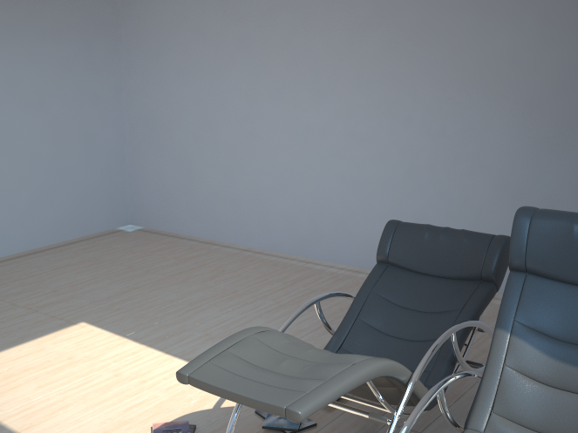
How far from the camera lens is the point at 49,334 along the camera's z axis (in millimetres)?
5414

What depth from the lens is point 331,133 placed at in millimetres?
6767

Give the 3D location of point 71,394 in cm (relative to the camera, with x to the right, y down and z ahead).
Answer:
(-126, 103, 449)

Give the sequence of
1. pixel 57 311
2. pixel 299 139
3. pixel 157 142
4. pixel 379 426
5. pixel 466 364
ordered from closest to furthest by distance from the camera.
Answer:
pixel 466 364, pixel 379 426, pixel 57 311, pixel 299 139, pixel 157 142

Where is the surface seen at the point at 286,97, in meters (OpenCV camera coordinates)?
(-0.02, -1.08, 6.98)

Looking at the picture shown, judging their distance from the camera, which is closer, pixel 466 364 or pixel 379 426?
pixel 466 364

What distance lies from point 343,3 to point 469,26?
3.76 ft

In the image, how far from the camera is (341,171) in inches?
267

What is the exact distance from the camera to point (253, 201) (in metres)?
7.42

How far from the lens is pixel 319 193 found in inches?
274

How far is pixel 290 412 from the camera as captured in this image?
111 inches

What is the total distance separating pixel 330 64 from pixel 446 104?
1122 mm

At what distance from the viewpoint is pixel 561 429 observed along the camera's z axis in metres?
3.12

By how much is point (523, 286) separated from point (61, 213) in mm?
5426

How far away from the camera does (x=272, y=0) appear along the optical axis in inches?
271

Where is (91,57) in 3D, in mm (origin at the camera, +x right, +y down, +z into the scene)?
(-2009, -1627, 7776)

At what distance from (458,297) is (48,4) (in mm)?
5101

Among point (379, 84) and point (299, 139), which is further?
point (299, 139)

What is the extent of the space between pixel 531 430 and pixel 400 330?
3.49 ft

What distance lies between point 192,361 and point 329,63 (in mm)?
4018

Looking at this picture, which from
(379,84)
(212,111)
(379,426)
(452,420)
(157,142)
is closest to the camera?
(452,420)

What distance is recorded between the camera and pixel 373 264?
22.2 feet
